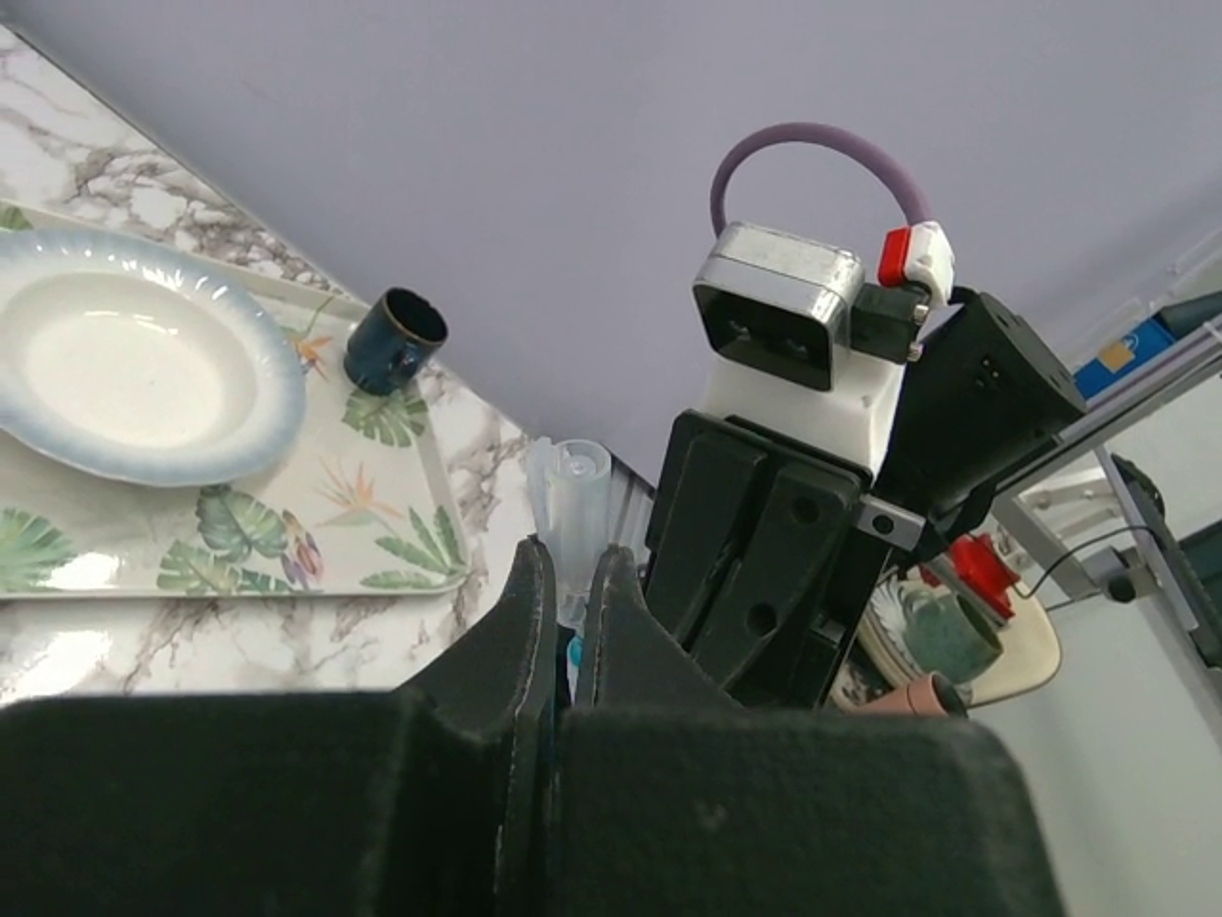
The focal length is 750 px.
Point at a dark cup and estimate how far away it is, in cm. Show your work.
Location: (396, 339)
Opposite edges: (356, 385), (427, 302)
Size in pixels = √((427 − 356)² + (385 − 302)²) = 109 px
True size ≈ 9.5 cm
Distance = focal length × true size / size in pixels = 750 × 9.5 / 109 = 65.4 cm
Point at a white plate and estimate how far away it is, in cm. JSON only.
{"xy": [146, 373], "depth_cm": 50.1}
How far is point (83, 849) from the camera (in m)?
0.031
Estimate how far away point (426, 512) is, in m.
0.620
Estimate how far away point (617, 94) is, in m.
0.655
